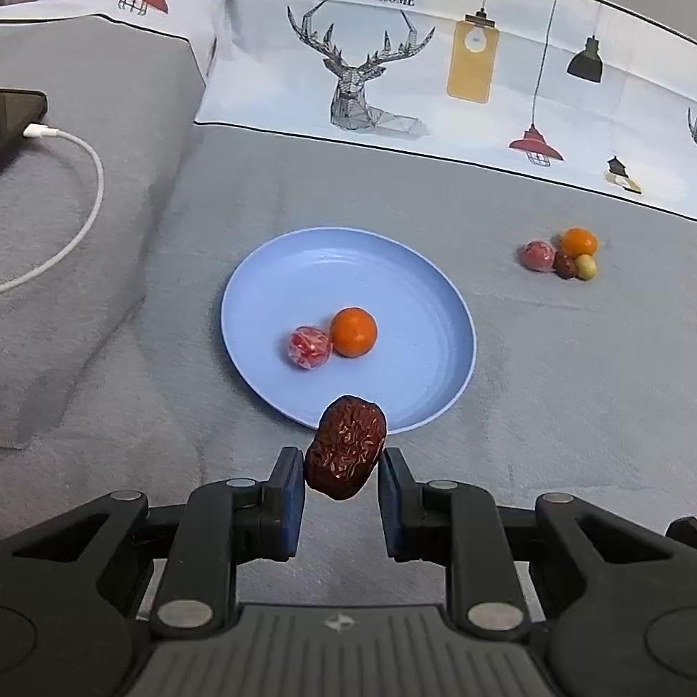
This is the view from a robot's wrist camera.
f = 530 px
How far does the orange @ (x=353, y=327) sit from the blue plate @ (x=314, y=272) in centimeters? About 7.8 centimetres
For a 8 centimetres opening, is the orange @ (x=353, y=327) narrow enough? Yes
